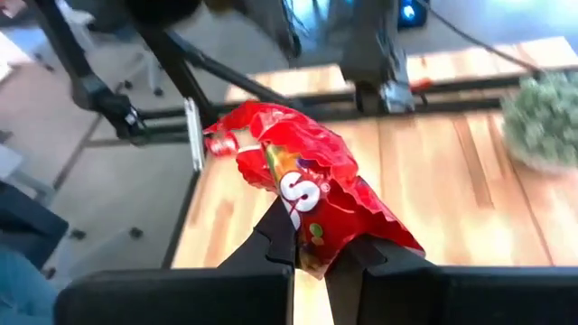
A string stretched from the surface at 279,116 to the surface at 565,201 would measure 0.542 metres.
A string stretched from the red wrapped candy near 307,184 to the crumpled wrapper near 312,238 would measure 0.016 metres.
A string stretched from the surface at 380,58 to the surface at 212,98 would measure 0.447 metres.
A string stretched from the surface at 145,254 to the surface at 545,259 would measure 1.586 metres.
